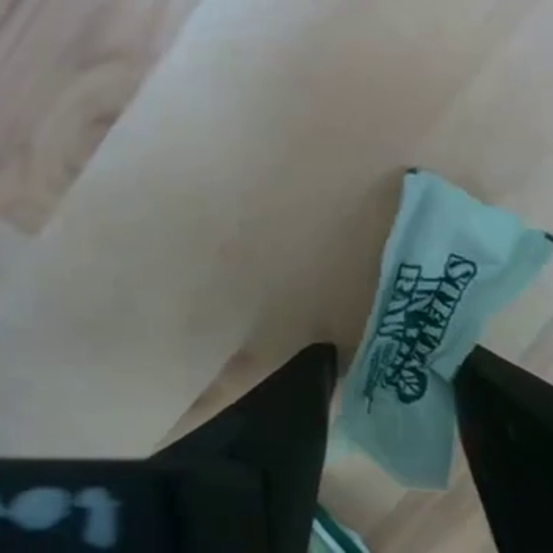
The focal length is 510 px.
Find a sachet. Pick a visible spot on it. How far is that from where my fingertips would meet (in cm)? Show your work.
Where the fingertips would meet: pixel (392, 366), depth ≈ 11.0 cm
Sachet: pixel (387, 444), depth ≈ 9.7 cm
Ahead = object depth − fingertip depth = 9.7 − 11.0 = -1.3 cm
Right of the fingertips ≈ -0.2 cm
Down from the fingertips ≈ 1.3 cm
Total distance = √(ahead² + right² + down²) = √((-1.3)² + (-0.2)² + 1.3²) = 1.8 cm
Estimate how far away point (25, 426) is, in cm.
10.2
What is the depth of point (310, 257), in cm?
9.4
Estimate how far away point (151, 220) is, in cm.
9.0
